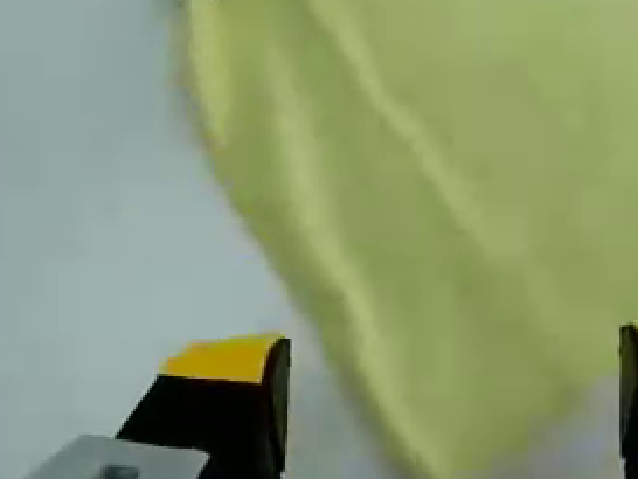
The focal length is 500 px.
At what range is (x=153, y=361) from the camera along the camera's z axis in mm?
166

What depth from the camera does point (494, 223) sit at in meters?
0.184

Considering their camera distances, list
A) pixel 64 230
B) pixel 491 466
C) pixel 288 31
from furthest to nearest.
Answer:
pixel 288 31 > pixel 64 230 > pixel 491 466

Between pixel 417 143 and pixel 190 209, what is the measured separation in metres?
0.093

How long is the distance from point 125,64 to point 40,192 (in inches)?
2.75

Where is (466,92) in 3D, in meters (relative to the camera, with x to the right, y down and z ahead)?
(0.064, -0.064, 0.203)

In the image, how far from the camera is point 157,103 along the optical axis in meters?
0.199

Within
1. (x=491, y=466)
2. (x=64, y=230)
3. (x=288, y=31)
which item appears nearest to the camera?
(x=491, y=466)

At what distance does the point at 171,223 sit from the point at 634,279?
185 millimetres

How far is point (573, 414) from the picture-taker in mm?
160

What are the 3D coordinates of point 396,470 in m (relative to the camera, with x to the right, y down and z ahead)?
(0.021, 0.080, 0.155)

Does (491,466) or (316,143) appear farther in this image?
(316,143)

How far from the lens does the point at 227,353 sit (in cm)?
10.6

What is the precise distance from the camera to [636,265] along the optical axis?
0.582 ft

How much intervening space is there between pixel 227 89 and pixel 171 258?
0.073 meters

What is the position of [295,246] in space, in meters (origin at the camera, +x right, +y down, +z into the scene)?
(-0.008, 0.003, 0.179)

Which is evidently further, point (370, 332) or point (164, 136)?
point (164, 136)

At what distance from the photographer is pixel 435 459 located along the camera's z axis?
156 millimetres

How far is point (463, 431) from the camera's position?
0.159 metres

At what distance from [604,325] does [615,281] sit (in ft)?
0.066

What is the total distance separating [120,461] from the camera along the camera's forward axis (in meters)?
0.068

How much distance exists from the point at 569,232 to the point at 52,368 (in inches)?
8.19

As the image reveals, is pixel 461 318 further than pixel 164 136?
No
